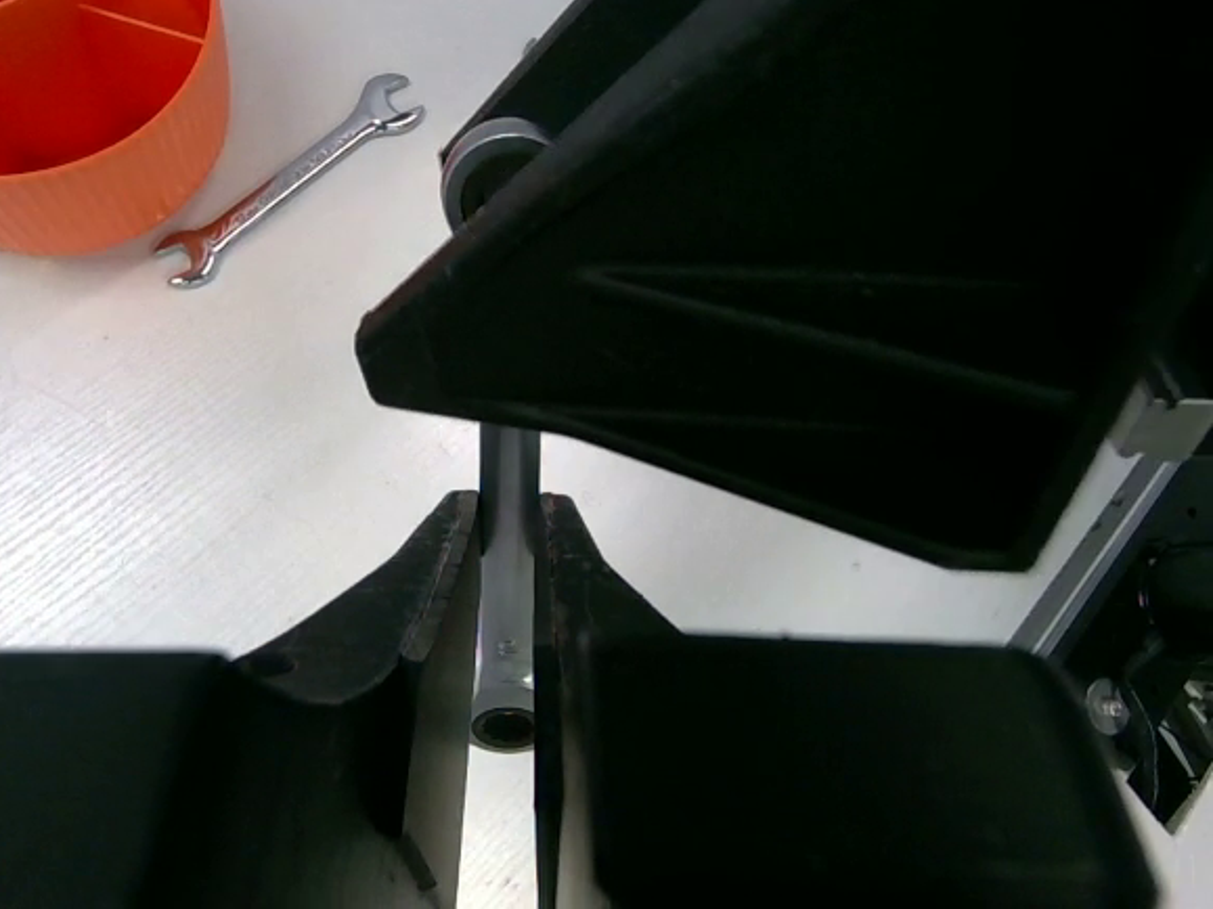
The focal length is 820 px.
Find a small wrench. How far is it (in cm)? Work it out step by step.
Location: (371, 118)
Opposite edges: (188, 255), (390, 105)
Size in the image = √((390 − 188)² + (255 − 105)²) = 252 px
Real size ≈ 11.9 cm
Depth = focal length × real size ÷ size in the image = 820 × 11.9 ÷ 252 = 38.7 cm
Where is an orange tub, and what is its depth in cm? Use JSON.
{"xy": [65, 19], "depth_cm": 26.9}
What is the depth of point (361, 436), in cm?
36.6
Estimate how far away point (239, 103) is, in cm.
37.9
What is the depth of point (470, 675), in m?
0.13
